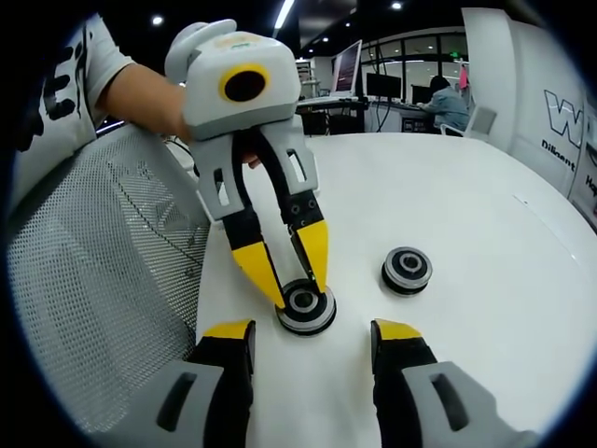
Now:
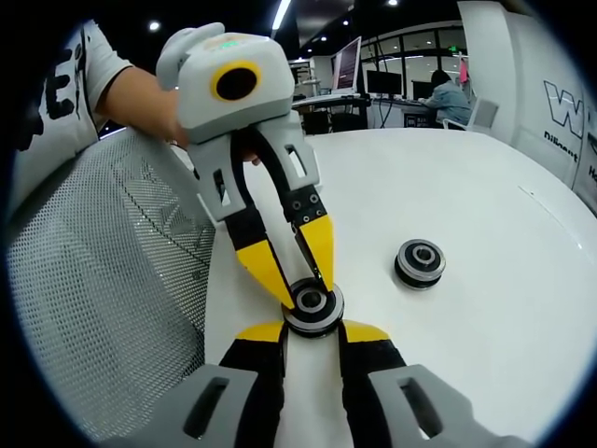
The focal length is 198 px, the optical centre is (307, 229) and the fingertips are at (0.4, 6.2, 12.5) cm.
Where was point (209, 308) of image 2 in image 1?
[201, 307]
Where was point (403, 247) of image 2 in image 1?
[390, 254]
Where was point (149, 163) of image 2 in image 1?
[146, 160]
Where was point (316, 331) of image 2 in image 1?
[307, 329]
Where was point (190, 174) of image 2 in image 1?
[186, 171]
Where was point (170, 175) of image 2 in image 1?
[165, 172]
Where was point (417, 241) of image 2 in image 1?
[405, 248]
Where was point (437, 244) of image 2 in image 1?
[425, 251]
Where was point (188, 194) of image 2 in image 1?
[184, 192]
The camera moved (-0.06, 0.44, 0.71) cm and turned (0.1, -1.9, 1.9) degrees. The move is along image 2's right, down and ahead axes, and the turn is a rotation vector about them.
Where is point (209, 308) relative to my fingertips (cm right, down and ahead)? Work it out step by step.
Same point in image 1: (201, 307)
Lens distortion: too large to triangulate
Estimated depth ~ 14.5 cm
Right of the camera ~ -8.5 cm
Down from the camera ~ 6.8 cm
From the fingertips = (right, down, depth) - fingertips = (-8.5, 6.8, 14.5) - (0.4, 6.2, 12.5) = (-8.9, 0.6, 2.0) cm
Would closing now pinch that exact spot? no
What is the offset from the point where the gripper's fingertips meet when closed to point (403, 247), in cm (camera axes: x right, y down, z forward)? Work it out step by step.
Same point in image 1: (390, 254)
Lens distortion: small
Corrected for the turn = (390, 254) rotated by (-0.1, 1.9, -1.9) degrees = (399, 252)
Disparity in y = 252 - 247 = 5 px, too small to triangulate
Estimated depth ~ 14.6 cm
Right of the camera ~ 7.7 cm
Down from the camera ~ 1.5 cm
From the fingertips = (right, down, depth) - fingertips = (7.7, 1.5, 14.6) - (0.4, 6.2, 12.5) = (7.3, -4.7, 2.1) cm
Would closing now pinch that exact spot? no
